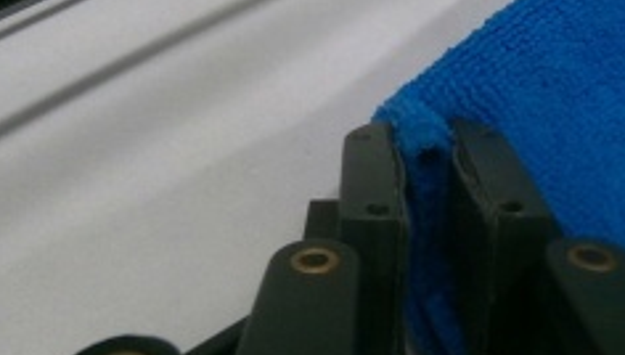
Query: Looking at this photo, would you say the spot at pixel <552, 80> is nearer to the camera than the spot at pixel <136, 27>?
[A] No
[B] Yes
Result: B
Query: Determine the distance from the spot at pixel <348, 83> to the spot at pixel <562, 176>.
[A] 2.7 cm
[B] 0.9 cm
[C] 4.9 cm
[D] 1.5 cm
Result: C
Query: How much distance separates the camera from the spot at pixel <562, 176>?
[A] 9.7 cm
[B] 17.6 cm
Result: A
